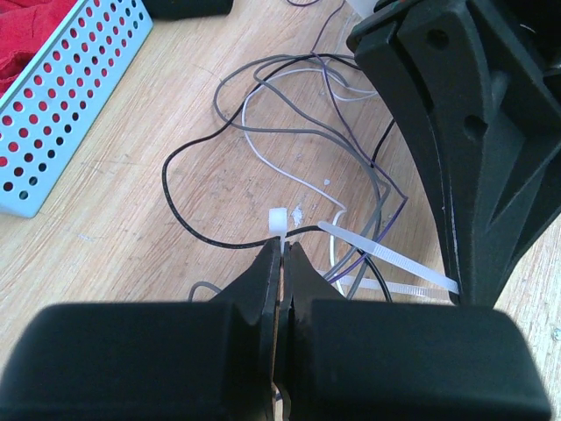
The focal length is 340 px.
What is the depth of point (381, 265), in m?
0.226
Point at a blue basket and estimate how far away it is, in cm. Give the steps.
Location: (49, 109)
Opposite edges: (20, 75), (93, 121)
Apparent span = sqrt((93 - 20)^2 + (121 - 75)^2) = 86 px
Physical span ≈ 8.1 cm
Distance from the camera = focal length * physical span / apparent span = 340 * 8.1 / 86 = 32.0 cm
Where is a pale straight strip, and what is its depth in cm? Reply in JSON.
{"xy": [449, 284], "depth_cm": 14.3}
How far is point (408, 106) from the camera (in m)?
0.135
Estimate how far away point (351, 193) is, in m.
0.255
